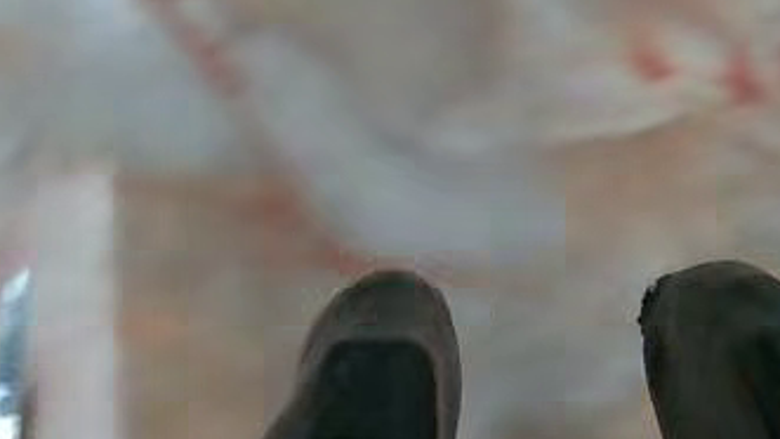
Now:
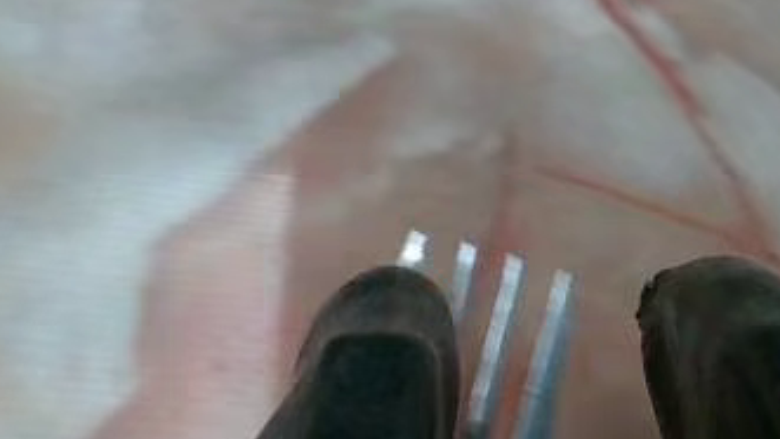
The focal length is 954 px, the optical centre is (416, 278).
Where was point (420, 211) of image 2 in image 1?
out of view
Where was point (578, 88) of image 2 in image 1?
[108, 83]
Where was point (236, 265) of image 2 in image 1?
out of view
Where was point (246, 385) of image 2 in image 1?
out of view
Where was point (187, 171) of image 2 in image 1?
out of view
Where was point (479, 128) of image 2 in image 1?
out of view
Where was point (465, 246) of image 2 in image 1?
out of view
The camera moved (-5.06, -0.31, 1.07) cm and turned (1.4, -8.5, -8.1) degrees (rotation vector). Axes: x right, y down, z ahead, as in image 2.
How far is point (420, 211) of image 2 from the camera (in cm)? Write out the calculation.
Match in image 1: out of view, so can't triangulate
Estimated depth ≈ 13.7 cm
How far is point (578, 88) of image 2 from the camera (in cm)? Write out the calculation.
Match in image 1: (108, 83)
Lens distortion: small
With the camera's turn undone = (108, 83) rotated by (-1.4, 8.5, 8.1) degrees = (286, 83)
Parallax in x = 286 − 578 = -292 px
Pixels from centre = 286 − 416 = -130 px
Depth = (focal length × move right − pixels from centre × move ahead) ÷ parallax = (954 × (-5.06) − (-130) × 1.07) ÷ (-292) = (-4827.24 − (-139.1)) ÷ (-292) = -4688.14 ÷ (-292) = 16.1 cm
